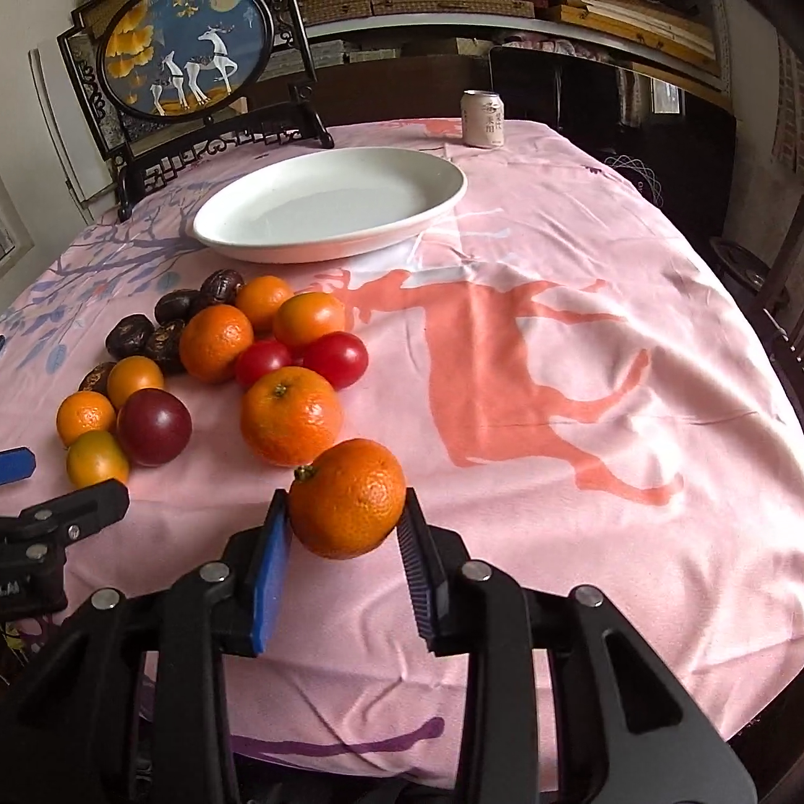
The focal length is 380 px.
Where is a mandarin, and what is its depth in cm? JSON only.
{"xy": [346, 498], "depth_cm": 10.0}
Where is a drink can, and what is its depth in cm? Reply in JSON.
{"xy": [483, 119], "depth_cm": 41.0}
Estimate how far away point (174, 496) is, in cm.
17.1
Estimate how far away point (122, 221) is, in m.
0.521
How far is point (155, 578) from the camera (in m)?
0.137
